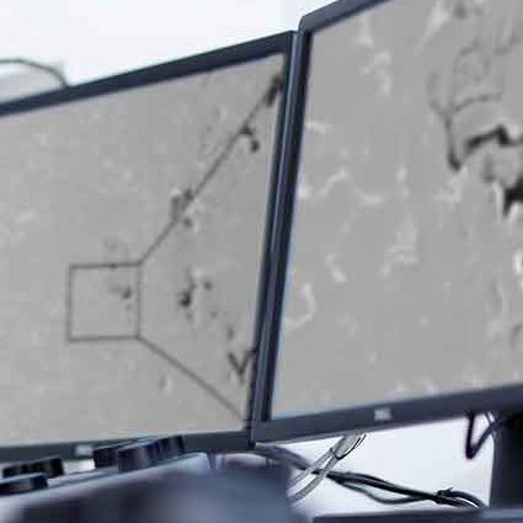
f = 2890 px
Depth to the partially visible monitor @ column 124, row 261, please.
2.55 m
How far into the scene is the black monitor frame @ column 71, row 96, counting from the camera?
2.60 m
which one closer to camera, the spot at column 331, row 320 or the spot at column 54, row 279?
the spot at column 331, row 320
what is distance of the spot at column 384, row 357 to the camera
2.13 m
